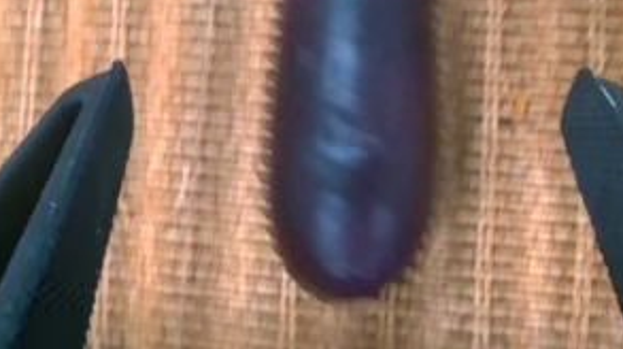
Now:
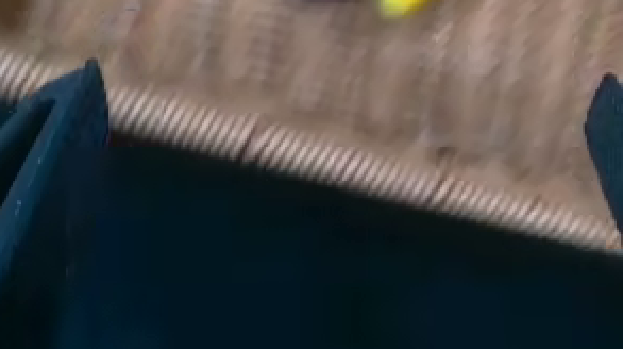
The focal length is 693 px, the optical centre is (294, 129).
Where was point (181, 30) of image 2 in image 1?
hidden
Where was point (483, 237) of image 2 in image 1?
out of view
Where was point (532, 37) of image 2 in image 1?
[501, 275]
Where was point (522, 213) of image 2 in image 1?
out of view
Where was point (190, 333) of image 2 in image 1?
out of view
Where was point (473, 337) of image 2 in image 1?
out of view
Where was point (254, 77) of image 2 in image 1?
out of view
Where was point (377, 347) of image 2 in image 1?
out of view
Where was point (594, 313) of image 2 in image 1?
out of view
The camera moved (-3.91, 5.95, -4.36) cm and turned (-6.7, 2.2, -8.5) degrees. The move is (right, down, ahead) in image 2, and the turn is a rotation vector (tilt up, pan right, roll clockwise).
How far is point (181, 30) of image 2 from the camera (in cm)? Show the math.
Match in image 1: hidden, so can't triangulate
Estimated depth: about 25.5 cm
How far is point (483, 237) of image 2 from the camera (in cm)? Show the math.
Match in image 1: out of view, so can't triangulate
Estimated depth: about 25.9 cm
